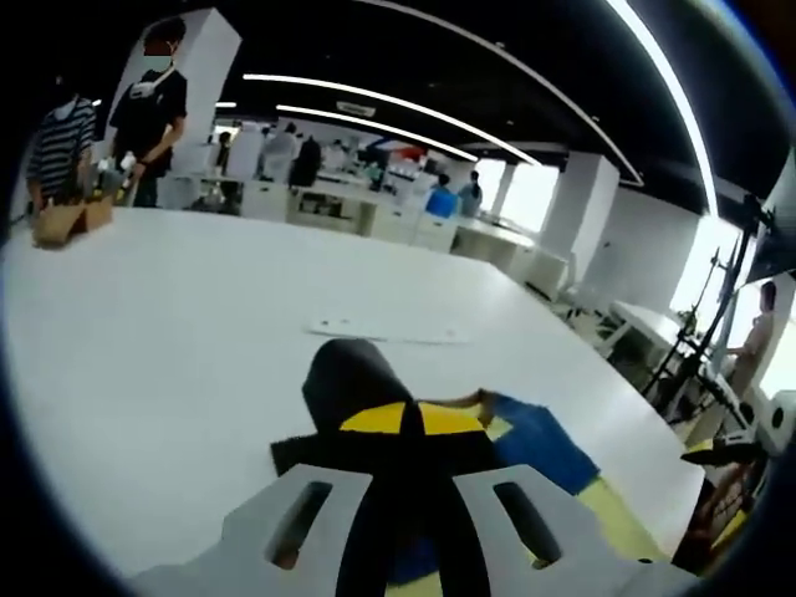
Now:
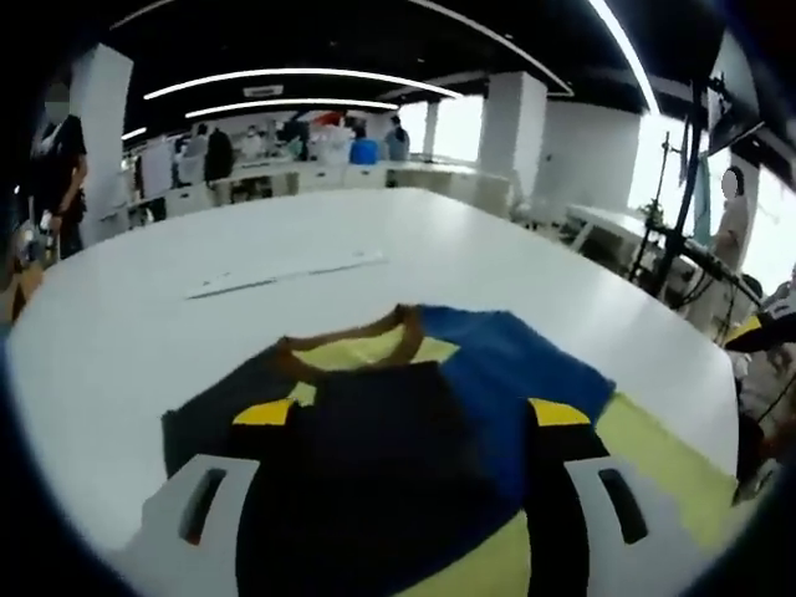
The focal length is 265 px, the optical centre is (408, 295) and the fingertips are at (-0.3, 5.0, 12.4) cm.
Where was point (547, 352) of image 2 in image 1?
[564, 441]
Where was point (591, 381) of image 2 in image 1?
[585, 465]
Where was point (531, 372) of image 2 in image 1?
[550, 452]
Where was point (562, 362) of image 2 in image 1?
[571, 450]
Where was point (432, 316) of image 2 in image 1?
[500, 402]
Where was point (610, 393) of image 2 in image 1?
[594, 475]
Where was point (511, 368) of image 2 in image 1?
[540, 447]
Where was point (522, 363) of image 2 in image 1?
[547, 445]
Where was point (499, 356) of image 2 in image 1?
[536, 437]
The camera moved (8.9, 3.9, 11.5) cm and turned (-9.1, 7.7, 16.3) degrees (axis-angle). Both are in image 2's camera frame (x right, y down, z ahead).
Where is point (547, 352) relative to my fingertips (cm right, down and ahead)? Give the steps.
In image 1: (564, 441)
Lens distortion: too large to triangulate
Depth by eye ≈ 21.5 cm
Right of the camera ≈ 12.7 cm
Down from the camera ≈ 5.2 cm
Offset = (right, down, depth) − fingertips = (12.7, 5.2, 21.5) − (-0.3, 5.0, 12.4) = (13.0, 0.2, 9.1) cm
Would the fingertips close on that exact spot? no
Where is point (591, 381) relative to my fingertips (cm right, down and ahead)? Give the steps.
In image 1: (585, 465)
Lens distortion: too large to triangulate
Depth by eye ≈ 17.7 cm
Right of the camera ≈ 15.5 cm
Down from the camera ≈ 7.3 cm
Offset = (right, down, depth) − fingertips = (15.5, 7.3, 17.7) − (-0.3, 5.0, 12.4) = (15.8, 2.3, 5.3) cm
Would the fingertips close on that exact spot? no
